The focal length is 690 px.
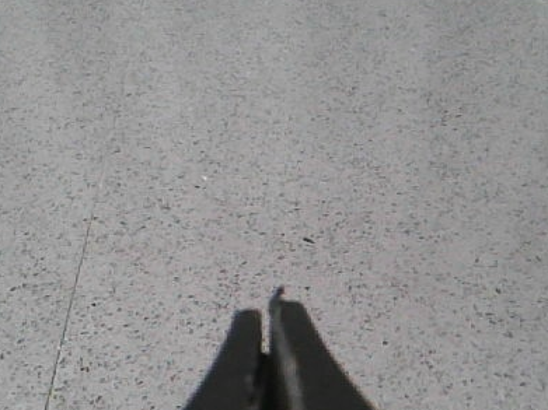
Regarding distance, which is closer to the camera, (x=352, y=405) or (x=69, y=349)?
(x=352, y=405)

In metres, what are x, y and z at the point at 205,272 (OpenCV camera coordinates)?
(-0.036, 0.035, 0.364)

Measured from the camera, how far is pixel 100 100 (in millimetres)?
477

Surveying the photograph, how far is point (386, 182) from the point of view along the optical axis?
41.3cm

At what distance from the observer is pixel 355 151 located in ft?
1.421

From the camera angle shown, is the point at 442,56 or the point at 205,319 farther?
the point at 442,56

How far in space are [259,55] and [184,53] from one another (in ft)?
0.190

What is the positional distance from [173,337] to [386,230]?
0.429 feet

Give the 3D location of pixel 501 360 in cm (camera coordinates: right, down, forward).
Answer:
(10.4, 7.1, 32.4)

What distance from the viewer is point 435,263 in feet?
1.202

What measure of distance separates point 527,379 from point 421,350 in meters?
0.047

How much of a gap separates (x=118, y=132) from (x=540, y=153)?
0.878 ft

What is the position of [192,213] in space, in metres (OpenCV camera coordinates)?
(-0.047, 0.005, 0.395)

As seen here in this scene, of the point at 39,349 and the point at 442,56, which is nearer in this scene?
the point at 39,349

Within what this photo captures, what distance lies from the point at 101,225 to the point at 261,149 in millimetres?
112

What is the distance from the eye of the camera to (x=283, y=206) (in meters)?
0.399

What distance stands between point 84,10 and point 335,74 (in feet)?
0.752

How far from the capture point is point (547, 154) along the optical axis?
0.429 metres

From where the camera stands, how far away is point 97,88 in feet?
1.600

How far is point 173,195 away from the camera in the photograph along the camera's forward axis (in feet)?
1.334

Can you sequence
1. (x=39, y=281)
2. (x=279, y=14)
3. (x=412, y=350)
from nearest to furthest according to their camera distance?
(x=412, y=350), (x=39, y=281), (x=279, y=14)

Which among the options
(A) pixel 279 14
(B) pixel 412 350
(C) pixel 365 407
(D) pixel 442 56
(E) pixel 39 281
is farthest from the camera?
(A) pixel 279 14

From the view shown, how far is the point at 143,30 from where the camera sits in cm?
54.8
